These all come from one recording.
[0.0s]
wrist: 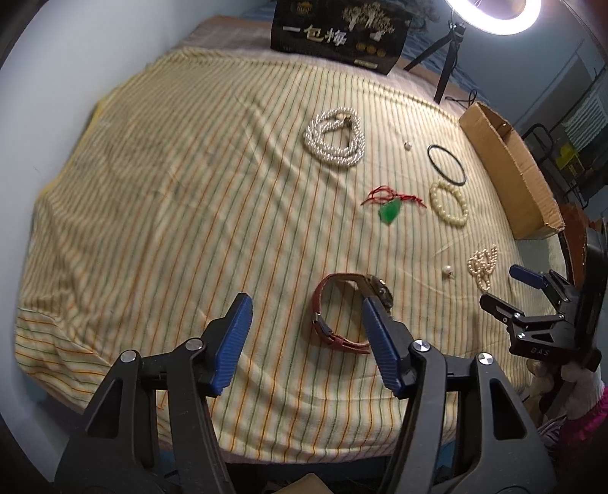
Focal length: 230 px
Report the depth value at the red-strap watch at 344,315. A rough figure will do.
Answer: ~17 cm.
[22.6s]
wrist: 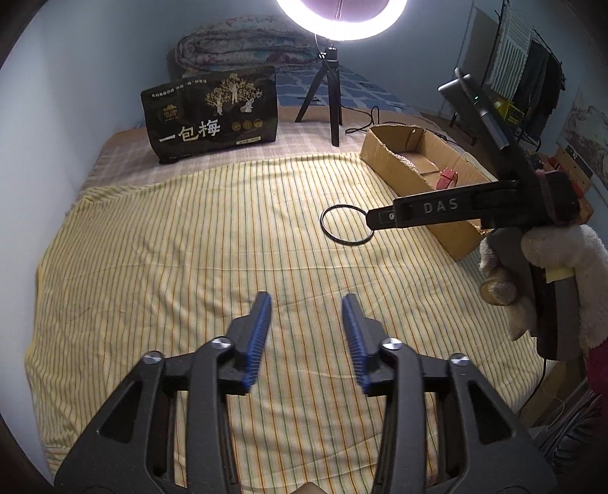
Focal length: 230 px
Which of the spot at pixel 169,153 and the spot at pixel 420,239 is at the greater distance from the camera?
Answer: The spot at pixel 169,153.
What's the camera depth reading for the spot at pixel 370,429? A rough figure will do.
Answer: ~15 cm.
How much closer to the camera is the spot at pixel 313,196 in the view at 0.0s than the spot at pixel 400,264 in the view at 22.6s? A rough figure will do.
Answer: 7 cm.
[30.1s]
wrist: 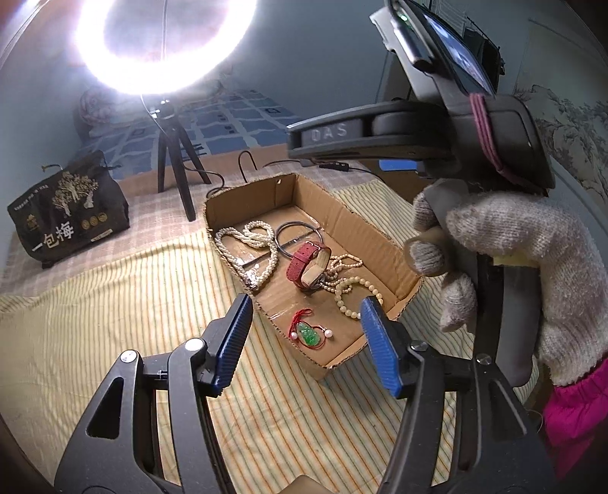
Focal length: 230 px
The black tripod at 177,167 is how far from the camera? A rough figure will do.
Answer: ~33 cm.
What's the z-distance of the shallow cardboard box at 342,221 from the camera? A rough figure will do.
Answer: ~33 cm.
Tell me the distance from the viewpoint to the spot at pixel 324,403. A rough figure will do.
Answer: ~20 cm.
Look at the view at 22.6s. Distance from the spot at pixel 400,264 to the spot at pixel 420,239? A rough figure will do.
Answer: ~6 cm.
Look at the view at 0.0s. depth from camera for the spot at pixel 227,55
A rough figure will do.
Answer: ~27 cm.
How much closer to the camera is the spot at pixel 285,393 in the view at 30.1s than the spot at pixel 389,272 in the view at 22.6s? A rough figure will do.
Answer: 6 cm.
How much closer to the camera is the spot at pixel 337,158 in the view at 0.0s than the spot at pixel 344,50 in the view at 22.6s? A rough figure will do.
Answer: 104 cm.
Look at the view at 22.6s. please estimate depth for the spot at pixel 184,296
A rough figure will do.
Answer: ~22 cm.
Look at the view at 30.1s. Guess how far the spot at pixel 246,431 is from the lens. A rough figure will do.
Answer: ~17 cm.
